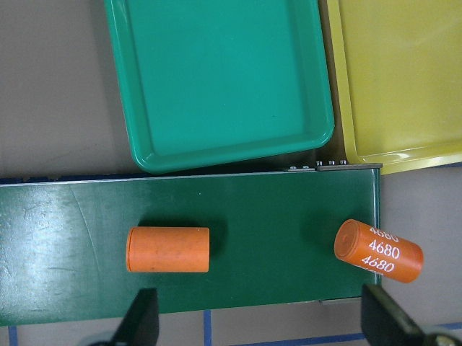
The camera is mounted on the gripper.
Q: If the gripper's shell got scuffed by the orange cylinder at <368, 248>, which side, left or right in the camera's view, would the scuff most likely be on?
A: right
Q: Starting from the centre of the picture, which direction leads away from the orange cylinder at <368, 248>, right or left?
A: left
